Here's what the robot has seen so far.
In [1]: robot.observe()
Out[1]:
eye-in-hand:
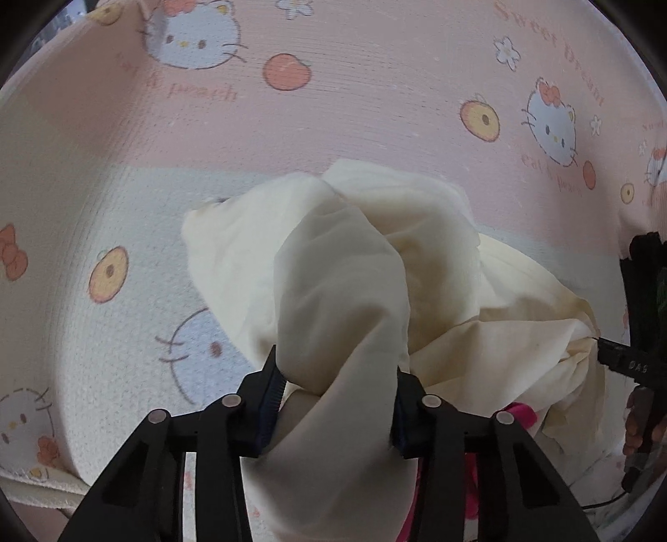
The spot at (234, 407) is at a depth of 71 mm.
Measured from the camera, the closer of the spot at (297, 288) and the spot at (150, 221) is the spot at (297, 288).
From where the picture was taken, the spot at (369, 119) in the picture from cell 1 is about 274 mm away.
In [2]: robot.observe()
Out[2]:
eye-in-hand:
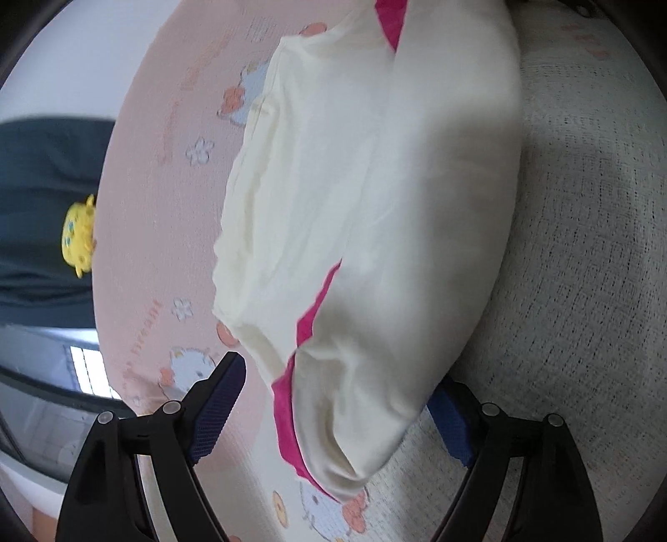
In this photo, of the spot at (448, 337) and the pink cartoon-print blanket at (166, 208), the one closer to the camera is the spot at (448, 337).
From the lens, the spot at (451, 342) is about 82 mm away.
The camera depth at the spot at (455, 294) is 80 mm.
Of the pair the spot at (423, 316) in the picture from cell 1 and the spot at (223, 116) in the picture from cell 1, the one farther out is the spot at (223, 116) in the picture from cell 1.
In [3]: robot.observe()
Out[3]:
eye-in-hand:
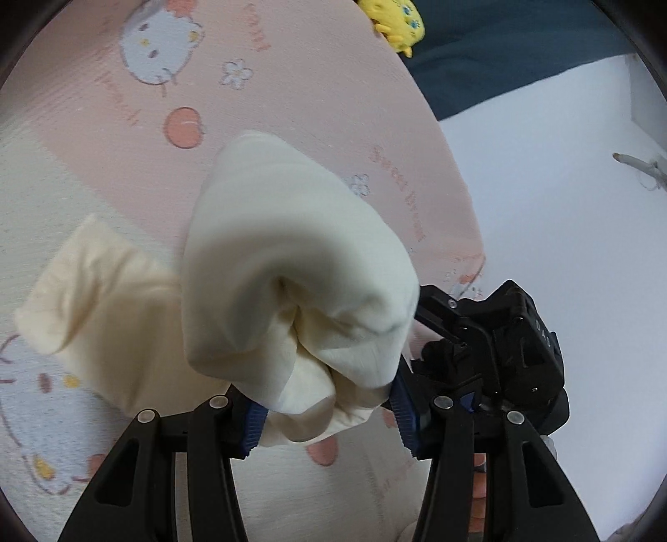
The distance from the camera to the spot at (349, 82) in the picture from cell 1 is 267 mm.
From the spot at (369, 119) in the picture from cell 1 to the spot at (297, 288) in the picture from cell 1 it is 272 mm.
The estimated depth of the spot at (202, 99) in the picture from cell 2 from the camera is 339 mm.
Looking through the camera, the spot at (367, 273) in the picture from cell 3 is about 63 mm away.
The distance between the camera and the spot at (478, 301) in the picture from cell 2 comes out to 82 mm.
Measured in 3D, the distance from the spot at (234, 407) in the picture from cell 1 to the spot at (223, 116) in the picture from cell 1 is 331 mm.
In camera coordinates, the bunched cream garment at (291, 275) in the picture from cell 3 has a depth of 63 mm.
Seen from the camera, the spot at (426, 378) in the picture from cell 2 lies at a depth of 81 mm.
